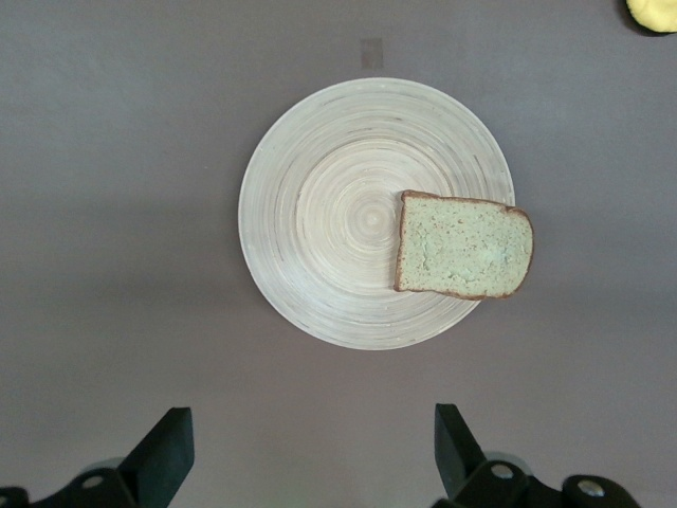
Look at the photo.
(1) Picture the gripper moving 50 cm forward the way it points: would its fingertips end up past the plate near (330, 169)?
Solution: Yes.
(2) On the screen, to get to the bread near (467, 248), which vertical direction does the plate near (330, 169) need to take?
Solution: Down.
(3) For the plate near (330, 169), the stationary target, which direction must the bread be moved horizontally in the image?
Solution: Left.
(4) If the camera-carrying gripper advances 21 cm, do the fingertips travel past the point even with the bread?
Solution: No.
